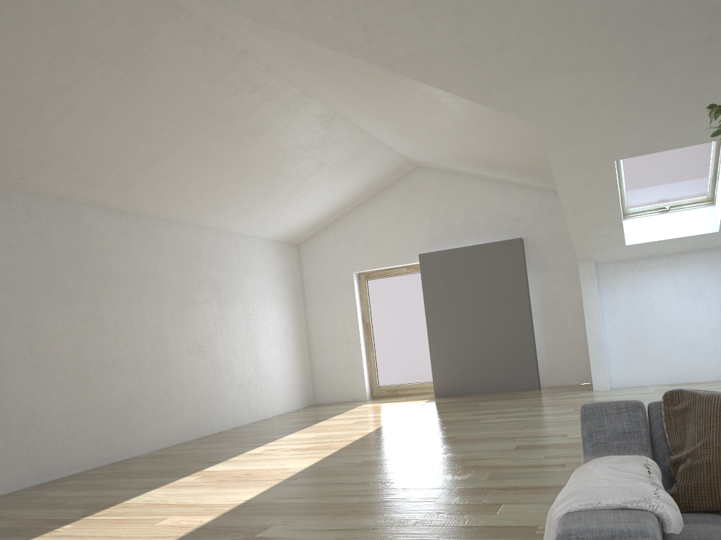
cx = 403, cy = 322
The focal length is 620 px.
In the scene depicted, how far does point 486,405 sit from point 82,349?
15.3 feet

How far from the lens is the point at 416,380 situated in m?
10.3

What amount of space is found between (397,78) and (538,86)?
1198 mm

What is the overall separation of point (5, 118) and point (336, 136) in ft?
12.3

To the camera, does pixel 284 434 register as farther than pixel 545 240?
No

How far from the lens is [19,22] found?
427 cm

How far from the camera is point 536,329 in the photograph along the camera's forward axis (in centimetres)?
942

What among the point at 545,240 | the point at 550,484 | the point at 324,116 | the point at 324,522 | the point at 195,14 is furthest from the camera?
the point at 545,240

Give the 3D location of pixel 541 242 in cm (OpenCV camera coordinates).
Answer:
(207, -118, 937)

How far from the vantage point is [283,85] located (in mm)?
6335

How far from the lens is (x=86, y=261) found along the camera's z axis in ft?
21.6

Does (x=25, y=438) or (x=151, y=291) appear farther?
(x=151, y=291)

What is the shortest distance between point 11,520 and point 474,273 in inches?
262

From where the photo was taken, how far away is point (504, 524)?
3.09 metres

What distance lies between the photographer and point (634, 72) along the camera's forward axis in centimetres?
510

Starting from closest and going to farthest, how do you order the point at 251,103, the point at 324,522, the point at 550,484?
the point at 324,522 < the point at 550,484 < the point at 251,103

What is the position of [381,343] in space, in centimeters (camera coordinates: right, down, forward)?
(-38, 37, 1053)

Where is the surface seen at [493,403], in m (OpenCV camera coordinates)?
(1.16, 1.06, 8.08)

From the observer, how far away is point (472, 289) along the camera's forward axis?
31.0 feet

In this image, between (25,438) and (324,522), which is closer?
(324,522)

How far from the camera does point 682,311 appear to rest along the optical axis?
7939 millimetres

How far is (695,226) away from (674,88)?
2.70 m

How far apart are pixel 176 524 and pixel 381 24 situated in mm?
3791
